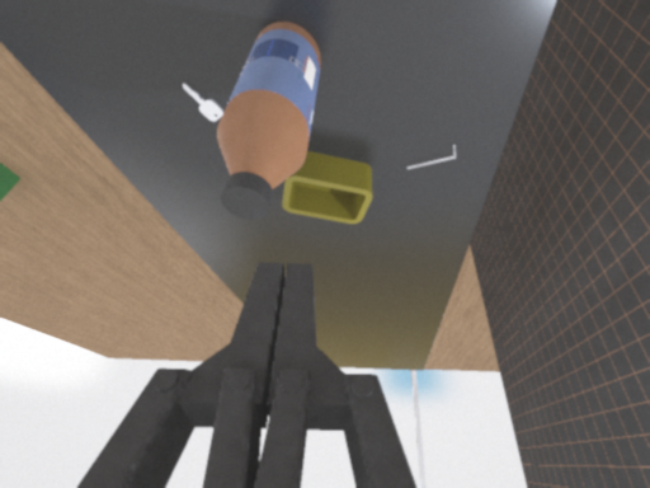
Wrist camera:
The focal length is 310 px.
Question: Depth check: which is nearer the camera, the bottle at (268, 118) or the hex key at (438, 160)?
Answer: bottle

Question: Where along the depth axis is the tray at (326, 197), counting from the camera, in centimeters? Digits only.
Answer: 42.7

Question: Farther one, the spot at pixel (611, 451) or the spot at pixel (517, 41)?
Answer: spot at pixel (611, 451)

Question: Q: distance between the bottle at (268, 118) and the tray at (326, 197), in centimeters? Digits only.
Answer: 23.4

Question: What's the distance to the spot at pixel (169, 281) from the camera position, in centimeters? Digits only.
Answer: 253.0

Question: Work out how far the spot at pixel (169, 281) is from the hex key at (438, 160). (in centimeters) Digits only.
Answer: 261.0

Question: Checking: how far is the spot at pixel (353, 201) from my camera right now, in centimeters? Digits only.
Answer: 43.2

